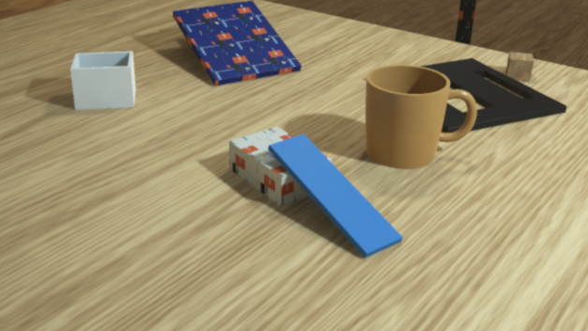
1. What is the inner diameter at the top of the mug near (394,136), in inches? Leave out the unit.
3.1
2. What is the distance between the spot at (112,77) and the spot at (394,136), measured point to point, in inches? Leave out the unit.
14.3
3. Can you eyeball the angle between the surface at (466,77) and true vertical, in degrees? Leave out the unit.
90
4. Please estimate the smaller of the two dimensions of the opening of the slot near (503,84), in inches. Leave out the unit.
0.7
